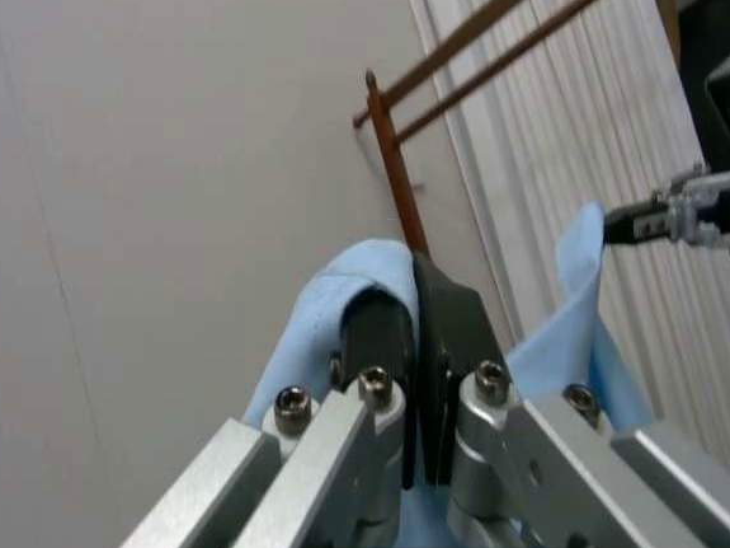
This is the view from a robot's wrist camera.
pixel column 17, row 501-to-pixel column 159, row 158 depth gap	19.9 cm.
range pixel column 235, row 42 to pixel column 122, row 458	60.8 cm.
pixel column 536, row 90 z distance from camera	130.0 cm.
